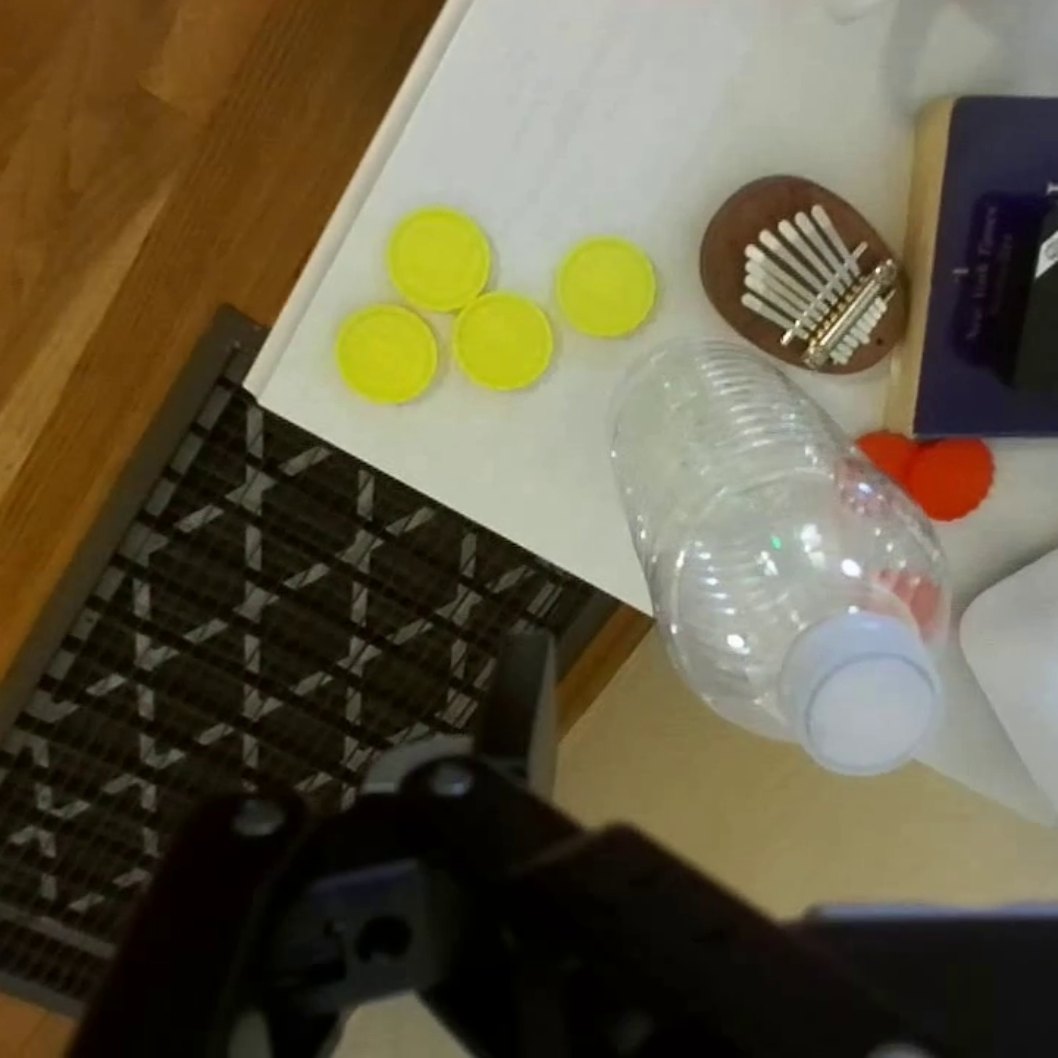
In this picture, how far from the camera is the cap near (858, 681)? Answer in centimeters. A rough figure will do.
approx. 18 centimeters
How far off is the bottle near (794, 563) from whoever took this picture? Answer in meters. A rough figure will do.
approx. 0.20 meters
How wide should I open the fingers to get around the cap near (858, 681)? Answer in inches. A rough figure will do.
approx. 1 inch
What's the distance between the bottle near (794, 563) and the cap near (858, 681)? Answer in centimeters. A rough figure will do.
approx. 3 centimeters
